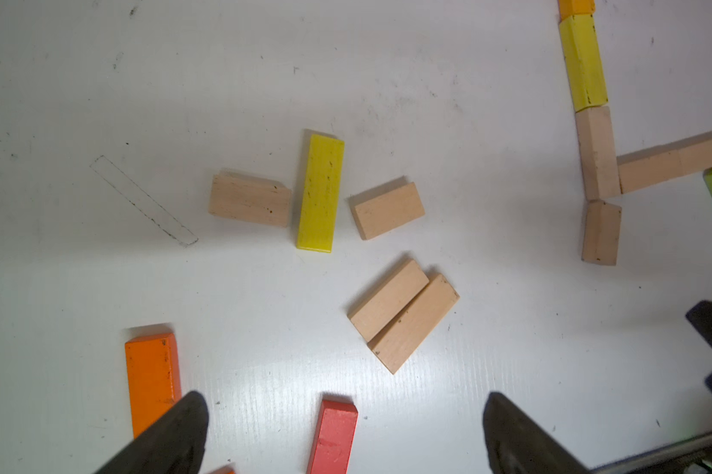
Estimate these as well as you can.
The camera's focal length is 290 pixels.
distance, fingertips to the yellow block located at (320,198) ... 163mm
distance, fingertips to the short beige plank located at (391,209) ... 173mm
